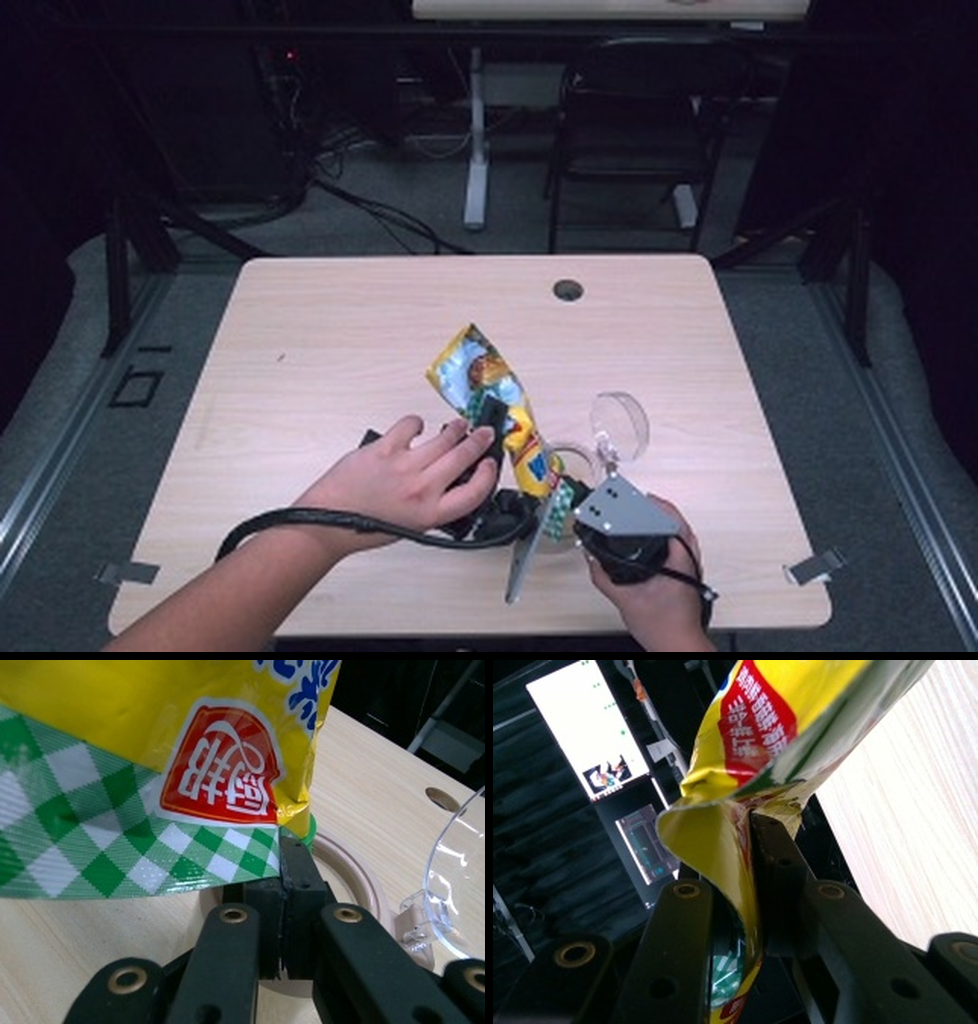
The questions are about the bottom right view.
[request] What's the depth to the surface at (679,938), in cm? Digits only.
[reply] 6.2
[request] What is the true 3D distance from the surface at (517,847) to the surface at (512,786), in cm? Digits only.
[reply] 43.3
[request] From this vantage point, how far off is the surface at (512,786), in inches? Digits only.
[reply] 87.9
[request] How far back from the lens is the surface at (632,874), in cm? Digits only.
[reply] 186.3
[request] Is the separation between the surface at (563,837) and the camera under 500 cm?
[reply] yep
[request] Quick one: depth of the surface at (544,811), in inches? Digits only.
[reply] 88.5
